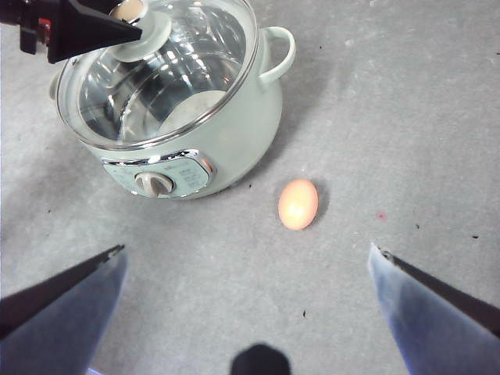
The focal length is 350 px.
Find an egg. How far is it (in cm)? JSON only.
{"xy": [298, 205], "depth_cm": 37.4}
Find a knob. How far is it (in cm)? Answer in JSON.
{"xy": [157, 185], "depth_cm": 37.0}
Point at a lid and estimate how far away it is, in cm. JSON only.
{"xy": [133, 95], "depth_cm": 46.4}
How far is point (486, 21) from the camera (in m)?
0.457
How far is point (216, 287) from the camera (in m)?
0.394
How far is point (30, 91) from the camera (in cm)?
64.6
